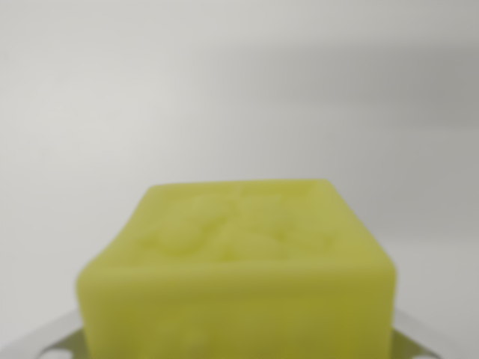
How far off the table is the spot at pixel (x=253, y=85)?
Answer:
Approximately 0 inches
